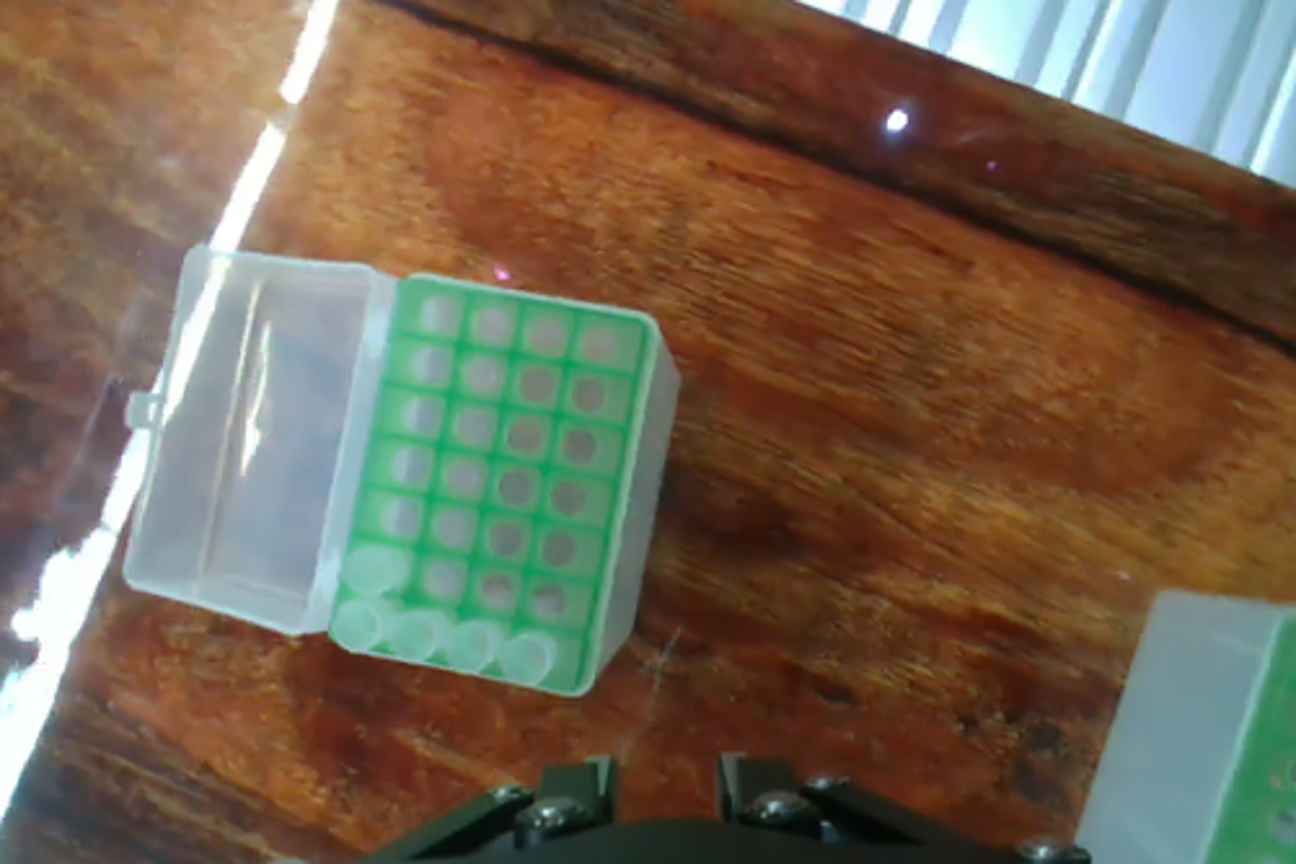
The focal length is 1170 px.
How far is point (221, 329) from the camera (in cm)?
44.6
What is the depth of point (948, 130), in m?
0.505
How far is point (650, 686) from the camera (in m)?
0.506
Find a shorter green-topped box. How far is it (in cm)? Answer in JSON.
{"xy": [412, 508], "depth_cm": 37.5}
